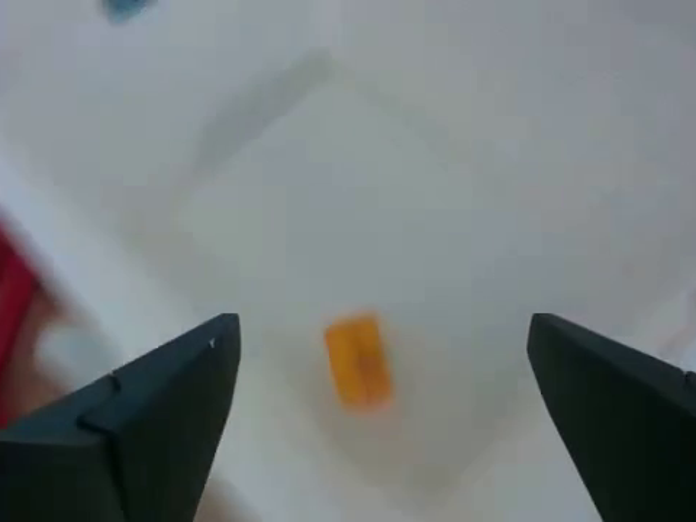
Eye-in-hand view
1. is the point at (392, 411) behind the point at (303, 96) depth-wise
no
2. Need to know the nearer one: the point at (190, 81) or the point at (274, 86).
point at (190, 81)
3. Estimate how far the point at (274, 86) lies from the point at (303, 96) in the physical scene. [m] Roughly is fine.
0.03
